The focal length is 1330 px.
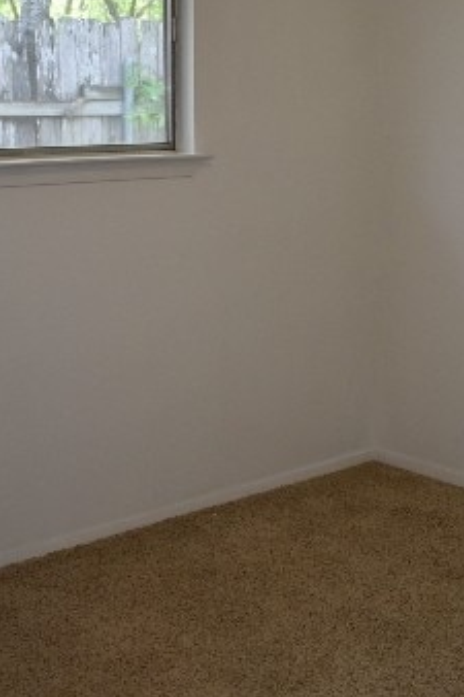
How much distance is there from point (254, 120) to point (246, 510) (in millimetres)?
1283

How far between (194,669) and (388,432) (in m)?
1.77

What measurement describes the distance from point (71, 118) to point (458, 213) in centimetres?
138

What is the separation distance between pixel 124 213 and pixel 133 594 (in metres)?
1.14

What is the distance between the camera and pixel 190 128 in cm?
424

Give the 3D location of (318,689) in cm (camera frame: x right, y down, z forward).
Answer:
(21, 80, 323)

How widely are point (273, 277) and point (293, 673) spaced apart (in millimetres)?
1596

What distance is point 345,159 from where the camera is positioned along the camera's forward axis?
15.4 feet

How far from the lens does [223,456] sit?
4.50 metres

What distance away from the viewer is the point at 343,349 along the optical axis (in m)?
4.79

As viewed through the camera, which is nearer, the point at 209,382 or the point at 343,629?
the point at 343,629

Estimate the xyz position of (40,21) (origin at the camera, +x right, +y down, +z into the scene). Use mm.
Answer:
(-566, -963, 3912)

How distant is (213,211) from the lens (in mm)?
4336

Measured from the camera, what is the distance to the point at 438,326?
4666 mm

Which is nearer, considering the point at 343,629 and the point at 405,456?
the point at 343,629

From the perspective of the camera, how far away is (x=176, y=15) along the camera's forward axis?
420cm

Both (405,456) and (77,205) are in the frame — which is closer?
(77,205)

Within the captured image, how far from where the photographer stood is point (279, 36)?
14.4 ft

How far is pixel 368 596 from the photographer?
3.74 m

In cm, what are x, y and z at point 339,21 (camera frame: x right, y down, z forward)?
(37, -114, 457)

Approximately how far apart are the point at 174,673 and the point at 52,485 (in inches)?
36.7
